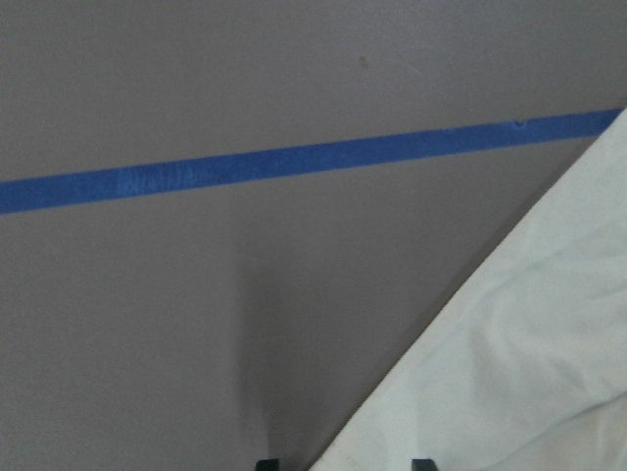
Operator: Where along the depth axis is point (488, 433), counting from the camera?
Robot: 17.1 cm
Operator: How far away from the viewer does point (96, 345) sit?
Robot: 14.5 cm
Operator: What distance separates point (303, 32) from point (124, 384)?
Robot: 13.3 cm
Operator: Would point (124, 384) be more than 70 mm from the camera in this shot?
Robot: Yes
